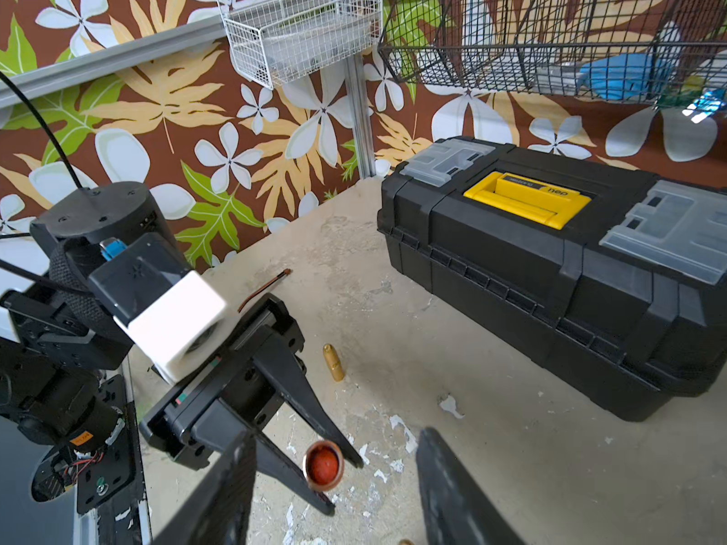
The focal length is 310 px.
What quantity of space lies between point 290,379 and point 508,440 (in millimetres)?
321

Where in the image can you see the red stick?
[265, 290]

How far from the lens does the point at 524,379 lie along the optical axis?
42.8 cm

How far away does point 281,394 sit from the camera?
0.568ft

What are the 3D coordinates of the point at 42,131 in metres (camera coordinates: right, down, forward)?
(-0.533, -0.218, 0.453)

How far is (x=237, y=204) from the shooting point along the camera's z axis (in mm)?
729

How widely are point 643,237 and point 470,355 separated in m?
0.231

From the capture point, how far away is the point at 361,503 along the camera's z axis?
1.150ft

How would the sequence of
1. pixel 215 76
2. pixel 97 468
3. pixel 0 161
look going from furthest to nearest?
1. pixel 215 76
2. pixel 0 161
3. pixel 97 468

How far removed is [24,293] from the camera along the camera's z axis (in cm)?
19.9

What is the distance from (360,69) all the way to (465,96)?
0.997 feet

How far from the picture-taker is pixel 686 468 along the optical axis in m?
0.343

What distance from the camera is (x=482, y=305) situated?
45.3 centimetres

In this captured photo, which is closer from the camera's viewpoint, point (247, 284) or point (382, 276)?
point (382, 276)

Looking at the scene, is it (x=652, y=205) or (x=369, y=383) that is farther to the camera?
(x=369, y=383)

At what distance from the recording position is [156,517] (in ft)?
1.186

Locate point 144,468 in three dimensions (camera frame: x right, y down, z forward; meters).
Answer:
(-0.312, 0.259, 0.404)

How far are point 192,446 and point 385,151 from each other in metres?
0.824
